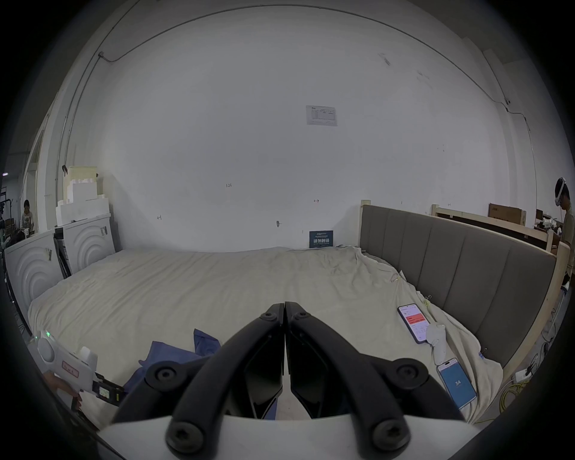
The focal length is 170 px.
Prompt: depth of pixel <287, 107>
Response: 101.7 cm.

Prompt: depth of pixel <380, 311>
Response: 46.4 cm.

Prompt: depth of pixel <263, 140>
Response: 106.3 cm.

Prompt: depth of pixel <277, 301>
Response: 57.4 cm.

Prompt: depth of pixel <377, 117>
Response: 104.2 cm.

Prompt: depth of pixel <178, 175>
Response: 108.0 cm.

